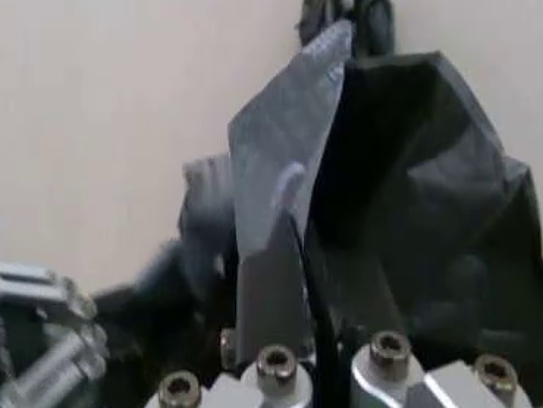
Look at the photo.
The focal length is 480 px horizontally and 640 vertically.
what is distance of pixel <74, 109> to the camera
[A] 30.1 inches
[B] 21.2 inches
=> B
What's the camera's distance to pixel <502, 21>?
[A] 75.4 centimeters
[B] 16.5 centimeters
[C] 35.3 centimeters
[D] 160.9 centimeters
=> C
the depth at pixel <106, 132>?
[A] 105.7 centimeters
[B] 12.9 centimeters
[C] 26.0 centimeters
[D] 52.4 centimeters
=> D
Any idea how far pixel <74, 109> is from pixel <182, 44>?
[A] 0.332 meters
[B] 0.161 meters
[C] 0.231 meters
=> B
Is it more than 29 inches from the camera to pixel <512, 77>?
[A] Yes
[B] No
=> B
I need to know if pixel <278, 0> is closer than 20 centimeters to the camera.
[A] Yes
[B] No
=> B
